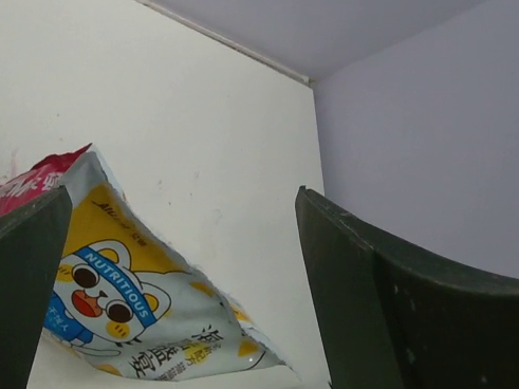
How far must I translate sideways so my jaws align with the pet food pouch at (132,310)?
left: 2.2 in
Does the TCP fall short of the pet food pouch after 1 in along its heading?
yes
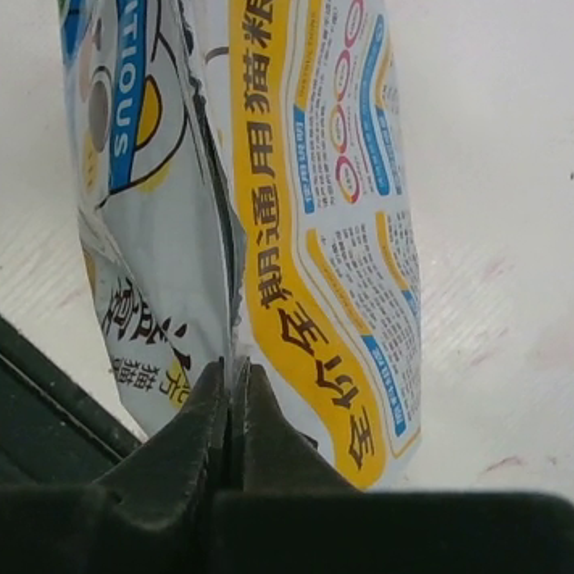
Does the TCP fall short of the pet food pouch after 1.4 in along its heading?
yes
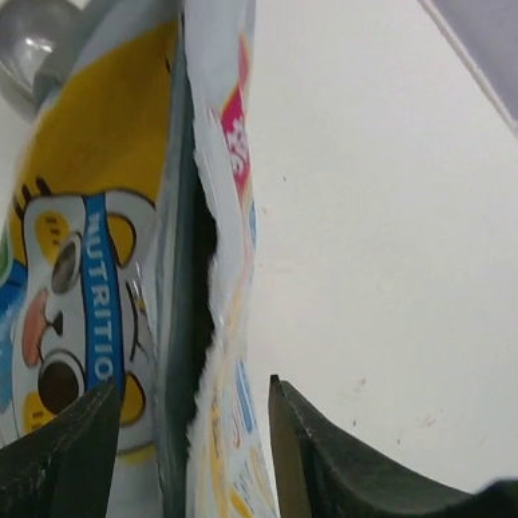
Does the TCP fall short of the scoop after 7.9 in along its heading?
yes
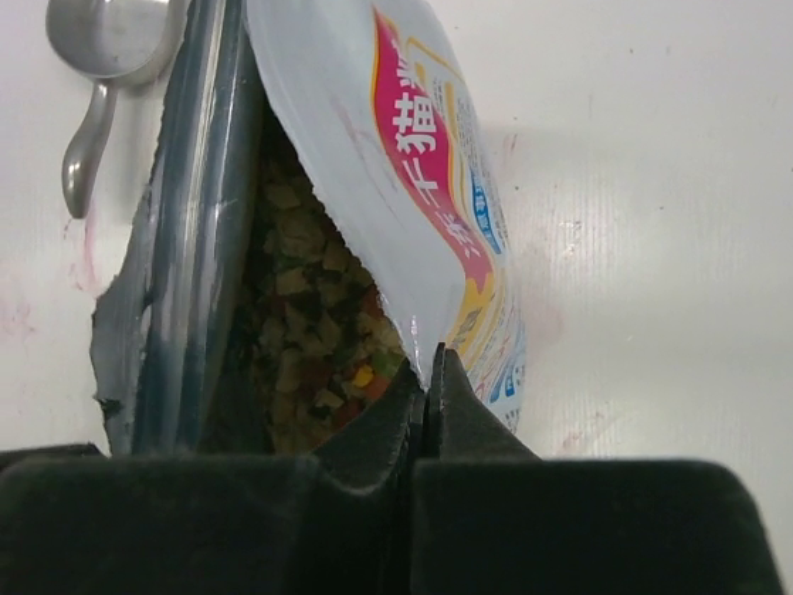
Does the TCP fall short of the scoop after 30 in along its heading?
no
